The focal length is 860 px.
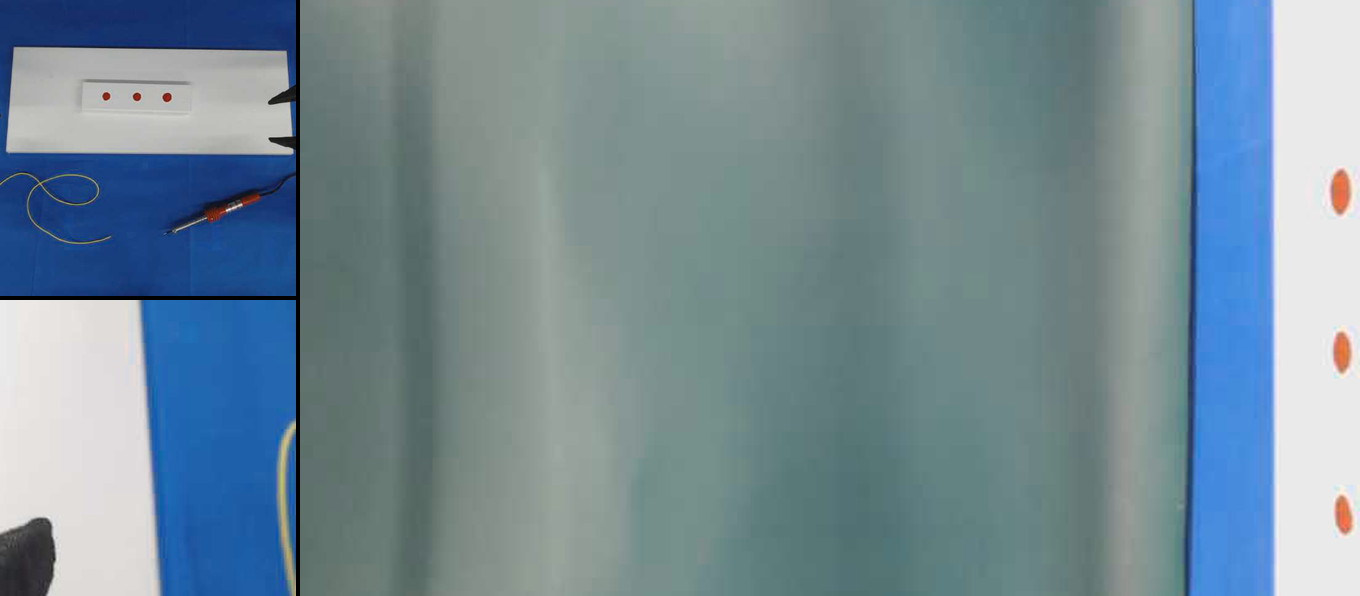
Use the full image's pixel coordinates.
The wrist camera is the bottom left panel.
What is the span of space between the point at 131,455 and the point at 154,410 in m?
0.032

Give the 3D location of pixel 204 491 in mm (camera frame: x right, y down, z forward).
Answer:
(26, 20, 394)

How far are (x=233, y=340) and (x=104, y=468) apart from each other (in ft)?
0.365

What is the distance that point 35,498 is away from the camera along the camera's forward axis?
1.255 ft

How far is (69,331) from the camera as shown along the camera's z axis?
454 millimetres

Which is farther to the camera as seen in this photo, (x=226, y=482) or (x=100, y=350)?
(x=100, y=350)

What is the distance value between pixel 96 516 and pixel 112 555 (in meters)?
0.022

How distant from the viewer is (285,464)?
403mm

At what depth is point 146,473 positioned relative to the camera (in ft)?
1.299

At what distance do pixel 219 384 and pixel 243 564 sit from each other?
109mm

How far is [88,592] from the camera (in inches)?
13.83

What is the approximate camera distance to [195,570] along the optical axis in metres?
0.363

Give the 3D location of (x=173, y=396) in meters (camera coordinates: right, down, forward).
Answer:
(0.012, -0.026, 0.430)

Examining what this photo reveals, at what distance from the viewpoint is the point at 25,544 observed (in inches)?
5.33

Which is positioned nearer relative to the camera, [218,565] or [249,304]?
[218,565]

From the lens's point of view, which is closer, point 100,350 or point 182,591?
point 182,591

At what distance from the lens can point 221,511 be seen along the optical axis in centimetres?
38.6

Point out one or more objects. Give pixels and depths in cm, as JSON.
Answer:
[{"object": "solder", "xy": [282, 525], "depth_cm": 37.6}]
